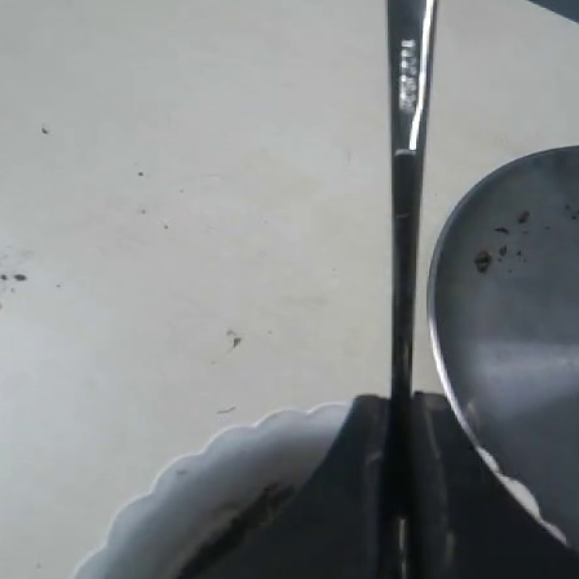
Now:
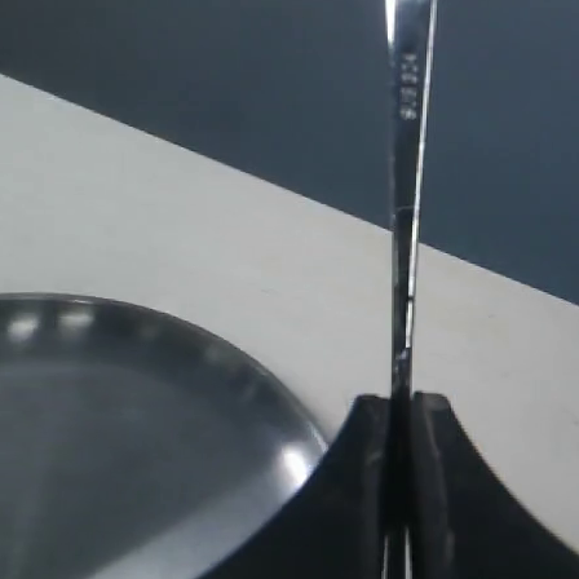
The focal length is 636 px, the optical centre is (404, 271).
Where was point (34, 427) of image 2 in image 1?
out of view
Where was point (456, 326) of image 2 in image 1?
out of view
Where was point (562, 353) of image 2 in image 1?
out of view
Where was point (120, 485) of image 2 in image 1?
out of view
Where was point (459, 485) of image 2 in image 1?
on the gripper
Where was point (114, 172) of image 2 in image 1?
out of view
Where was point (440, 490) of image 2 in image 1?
on the gripper
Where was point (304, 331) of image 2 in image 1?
out of view
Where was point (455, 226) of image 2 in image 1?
out of view
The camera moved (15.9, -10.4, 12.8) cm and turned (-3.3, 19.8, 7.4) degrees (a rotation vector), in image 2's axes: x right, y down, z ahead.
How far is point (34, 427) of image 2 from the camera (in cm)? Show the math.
Same point in image 1: out of view, so can't triangulate
Depth ≈ 25.2 cm
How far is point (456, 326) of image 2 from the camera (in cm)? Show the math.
Same point in image 1: out of view, so can't triangulate
Depth ≈ 36.7 cm
